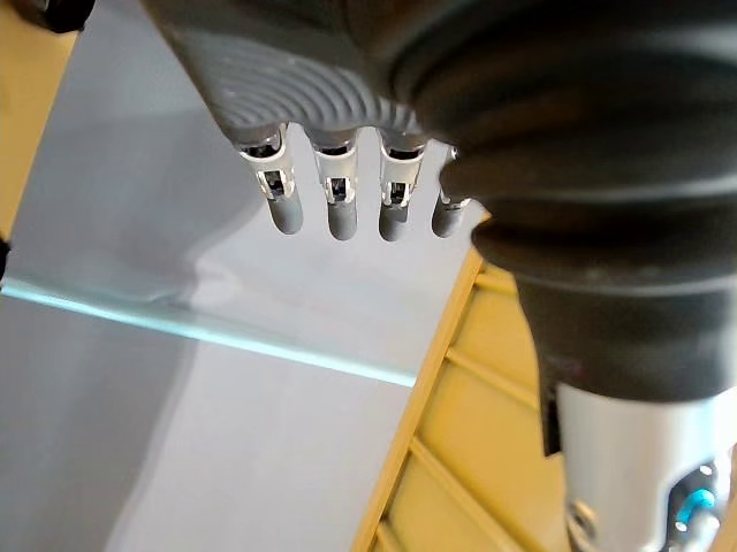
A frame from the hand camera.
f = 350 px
Operator: depth of point [258, 120]
A) 30.1 cm B) 15.5 cm C) 8.0 cm
Robot: C) 8.0 cm
Operator: Point [633, 136] and point [309, 278]: which of them is farther from the lens?
A) point [633, 136] B) point [309, 278]
Robot: B) point [309, 278]
Operator: 2 cm — is point [698, 217] closer than that to the camera?
A) Yes B) No
Robot: B) No
Operator: Tell me the distance from the viewpoint to point [215, 416].
A) 133.6 cm B) 75.6 cm
Robot: B) 75.6 cm
Operator: Straight-line distance, point [312, 313] to point [258, 120]?
A) 39.4 cm B) 72.9 cm C) 134.8 cm D) 21.3 cm
Robot: B) 72.9 cm
Operator: Could you estimate how far point [276, 384] is from the camera?
A) 164.0 cm B) 78.9 cm
Robot: B) 78.9 cm
Operator: please estimate depth for point [312, 313]
A) 79.2 cm B) 52.6 cm C) 34.9 cm D) 119.3 cm
Robot: A) 79.2 cm
